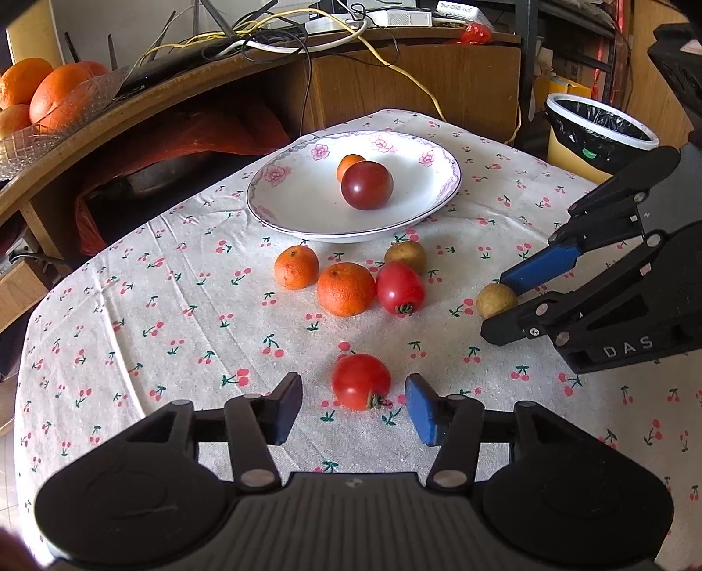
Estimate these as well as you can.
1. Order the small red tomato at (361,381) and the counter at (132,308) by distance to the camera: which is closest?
the small red tomato
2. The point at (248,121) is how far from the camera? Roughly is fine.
46 cm
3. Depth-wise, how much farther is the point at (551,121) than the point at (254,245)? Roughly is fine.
22 cm
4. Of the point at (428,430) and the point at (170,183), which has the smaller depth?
the point at (428,430)
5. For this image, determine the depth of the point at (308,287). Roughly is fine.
22 cm
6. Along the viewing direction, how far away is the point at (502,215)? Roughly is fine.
25 cm
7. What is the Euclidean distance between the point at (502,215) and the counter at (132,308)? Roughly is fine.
31 cm
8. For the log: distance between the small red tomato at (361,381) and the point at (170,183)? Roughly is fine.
41 cm
